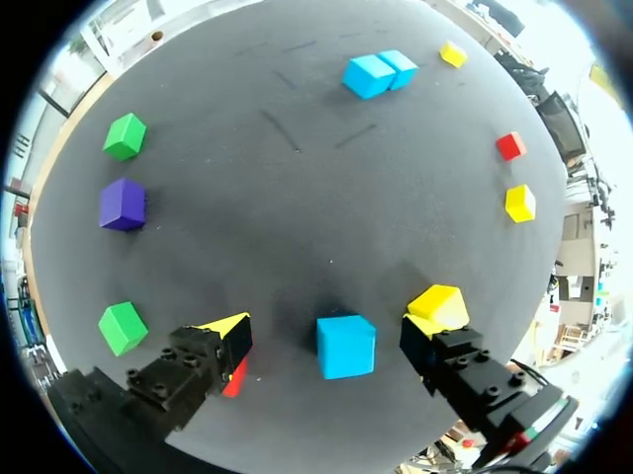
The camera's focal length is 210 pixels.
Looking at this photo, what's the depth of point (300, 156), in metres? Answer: 0.138 m
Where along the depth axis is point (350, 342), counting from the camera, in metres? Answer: 0.104 m
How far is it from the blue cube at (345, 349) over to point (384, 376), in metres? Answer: 0.068 m
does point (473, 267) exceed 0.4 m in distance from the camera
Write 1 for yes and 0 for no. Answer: 0
